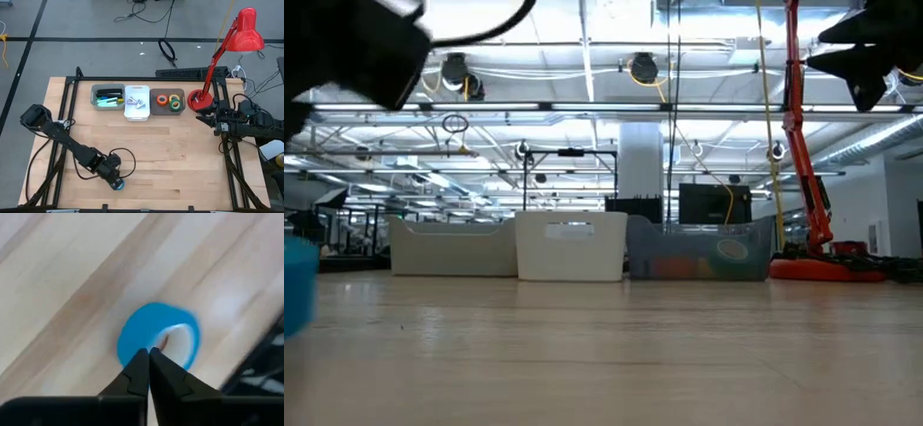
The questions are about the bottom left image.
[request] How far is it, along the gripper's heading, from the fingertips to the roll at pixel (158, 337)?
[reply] The roll at pixel (158, 337) is 0.8 inches ahead.
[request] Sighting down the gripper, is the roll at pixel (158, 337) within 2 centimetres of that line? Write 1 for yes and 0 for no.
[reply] 1
